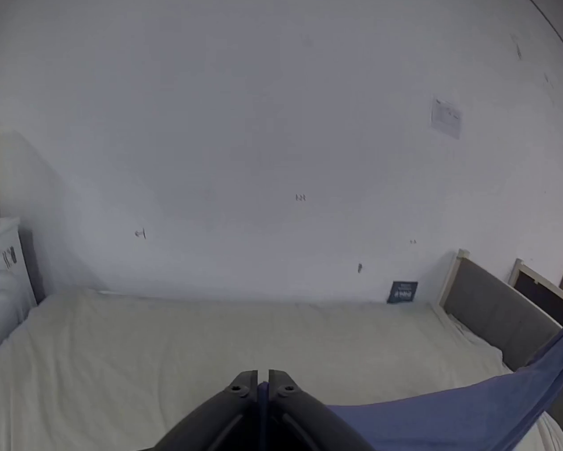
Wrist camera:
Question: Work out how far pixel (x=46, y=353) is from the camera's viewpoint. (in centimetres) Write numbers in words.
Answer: Forty-eight centimetres.

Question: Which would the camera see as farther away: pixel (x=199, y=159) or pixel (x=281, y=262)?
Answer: Pixel (x=281, y=262).

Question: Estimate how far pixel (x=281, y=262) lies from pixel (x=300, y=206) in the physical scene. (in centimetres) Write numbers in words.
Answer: Twenty-seven centimetres.

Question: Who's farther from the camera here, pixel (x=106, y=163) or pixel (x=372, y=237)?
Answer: Pixel (x=372, y=237).

